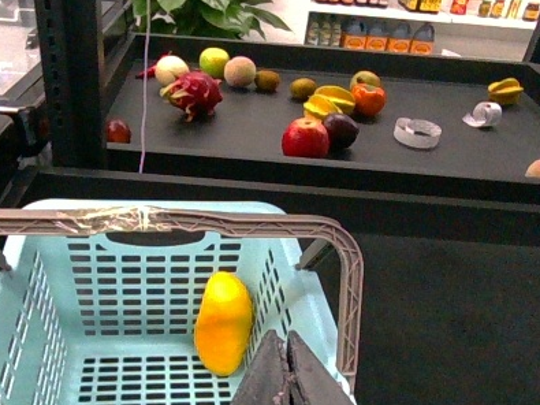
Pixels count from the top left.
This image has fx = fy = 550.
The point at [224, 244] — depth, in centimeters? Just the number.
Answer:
64.0
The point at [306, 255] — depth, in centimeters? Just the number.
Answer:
49.3
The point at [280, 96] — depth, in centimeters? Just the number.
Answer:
150.8
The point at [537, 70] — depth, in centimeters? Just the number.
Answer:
169.6
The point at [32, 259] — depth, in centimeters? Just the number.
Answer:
53.8
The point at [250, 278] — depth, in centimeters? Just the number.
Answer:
64.7
